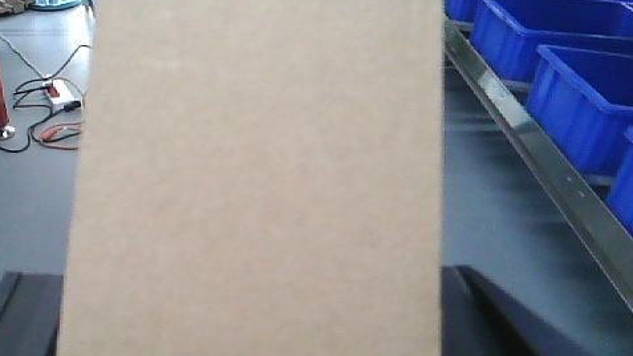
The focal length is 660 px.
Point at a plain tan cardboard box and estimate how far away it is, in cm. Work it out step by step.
Location: (251, 320)
Edge pixels: (81, 153), (439, 157)
Size in pixels = sqrt((439 - 81)**2 + (157 - 153)**2) = 358 px
True size ~ 4.4 cm
Distance from the camera = focal length * true size / size in pixels = 660 * 4.4 / 358 = 8.1 cm
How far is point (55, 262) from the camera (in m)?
1.74
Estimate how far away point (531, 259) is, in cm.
168.4
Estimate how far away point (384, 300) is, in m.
0.08
